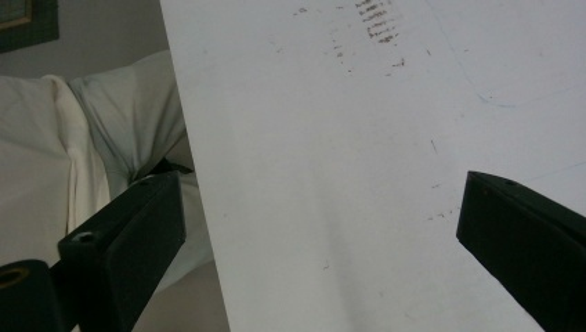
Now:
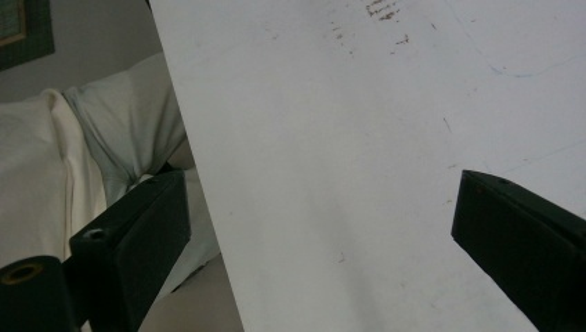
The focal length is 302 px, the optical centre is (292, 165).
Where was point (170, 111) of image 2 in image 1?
[172, 107]
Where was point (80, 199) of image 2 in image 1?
[80, 190]
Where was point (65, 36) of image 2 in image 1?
[71, 23]
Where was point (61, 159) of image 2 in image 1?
[65, 150]
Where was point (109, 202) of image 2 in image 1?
[112, 196]
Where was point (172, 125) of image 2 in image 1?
[172, 121]
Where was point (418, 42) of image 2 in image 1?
[413, 66]
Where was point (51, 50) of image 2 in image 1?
[56, 36]
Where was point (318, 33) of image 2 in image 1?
[320, 50]
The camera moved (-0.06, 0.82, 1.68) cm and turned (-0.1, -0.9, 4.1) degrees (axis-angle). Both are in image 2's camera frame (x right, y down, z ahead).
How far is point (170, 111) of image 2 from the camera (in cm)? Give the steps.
In image 1: (172, 107)
Lens distortion: small
With the camera's turn undone = (172, 107) rotated by (0.1, 0.9, -4.1) degrees = (174, 115)
Parallax in x = 174 - 170 = 4 px, too small to triangulate
Depth by eye ≈ 49.5 cm
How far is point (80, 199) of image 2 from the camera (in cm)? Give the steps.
In image 1: (80, 190)
Lens distortion: small
With the camera's turn undone = (80, 190) rotated by (0.1, 0.9, -4.1) degrees = (89, 204)
Parallax in x = 89 - 80 = 9 px, too small to triangulate
Depth by eye ≈ 39.1 cm
